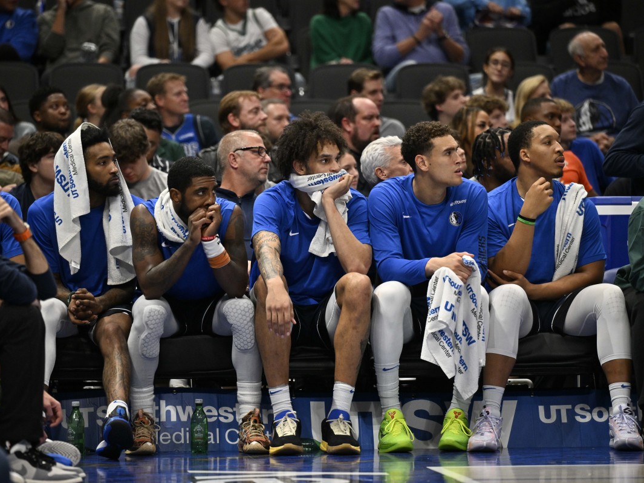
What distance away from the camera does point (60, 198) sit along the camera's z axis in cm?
1052

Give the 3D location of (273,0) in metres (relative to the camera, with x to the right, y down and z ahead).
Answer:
(-0.51, -2.51, 20.89)

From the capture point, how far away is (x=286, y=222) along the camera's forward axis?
1030cm

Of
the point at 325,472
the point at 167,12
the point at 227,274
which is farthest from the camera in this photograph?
the point at 167,12

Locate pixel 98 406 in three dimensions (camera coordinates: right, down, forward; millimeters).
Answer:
(-1148, 847, 10282)

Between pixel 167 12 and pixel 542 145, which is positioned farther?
pixel 167 12

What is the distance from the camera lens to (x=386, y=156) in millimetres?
12049

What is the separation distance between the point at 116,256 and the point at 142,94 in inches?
173

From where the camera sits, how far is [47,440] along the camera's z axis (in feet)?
27.8

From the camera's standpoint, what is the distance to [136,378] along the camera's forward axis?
9885 mm

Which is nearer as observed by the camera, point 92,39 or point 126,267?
point 126,267

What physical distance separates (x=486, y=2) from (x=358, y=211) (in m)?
11.0

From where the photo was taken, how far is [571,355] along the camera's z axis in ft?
33.3

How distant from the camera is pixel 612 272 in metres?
11.7

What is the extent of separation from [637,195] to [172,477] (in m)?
5.65

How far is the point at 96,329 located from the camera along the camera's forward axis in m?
10.1

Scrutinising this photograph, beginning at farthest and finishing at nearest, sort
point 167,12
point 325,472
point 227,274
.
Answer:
point 167,12 → point 227,274 → point 325,472

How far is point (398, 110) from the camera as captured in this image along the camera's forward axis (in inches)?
669

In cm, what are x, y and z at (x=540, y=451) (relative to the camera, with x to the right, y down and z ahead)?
(106, 102, 971)

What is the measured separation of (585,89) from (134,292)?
304 inches

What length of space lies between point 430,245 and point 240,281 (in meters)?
1.07

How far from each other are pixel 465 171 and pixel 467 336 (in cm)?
393

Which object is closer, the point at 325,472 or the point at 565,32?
the point at 325,472
